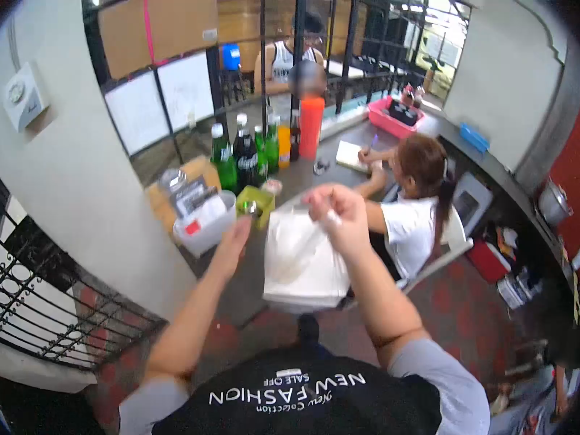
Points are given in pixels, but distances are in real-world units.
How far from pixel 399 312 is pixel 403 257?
20.55 inches

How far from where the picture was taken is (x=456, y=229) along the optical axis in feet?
2.797

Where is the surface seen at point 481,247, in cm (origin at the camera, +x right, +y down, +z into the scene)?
(163.9, 23.8, 135.9)

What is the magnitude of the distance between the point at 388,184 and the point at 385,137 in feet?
1.763

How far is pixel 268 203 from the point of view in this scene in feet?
2.334

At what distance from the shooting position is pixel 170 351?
27.9 centimetres

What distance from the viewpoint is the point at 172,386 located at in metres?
0.214

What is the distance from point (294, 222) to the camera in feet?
1.233

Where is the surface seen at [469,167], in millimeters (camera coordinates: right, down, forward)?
(1397, -396, 1274)

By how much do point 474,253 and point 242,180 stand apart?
194.0 cm

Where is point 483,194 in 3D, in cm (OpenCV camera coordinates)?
(156.8, -19.7, 128.0)

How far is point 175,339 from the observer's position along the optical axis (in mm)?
288

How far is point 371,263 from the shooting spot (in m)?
0.294

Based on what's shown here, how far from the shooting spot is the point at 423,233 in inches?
26.67

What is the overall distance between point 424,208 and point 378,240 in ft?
0.784

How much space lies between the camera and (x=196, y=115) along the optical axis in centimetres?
59.0
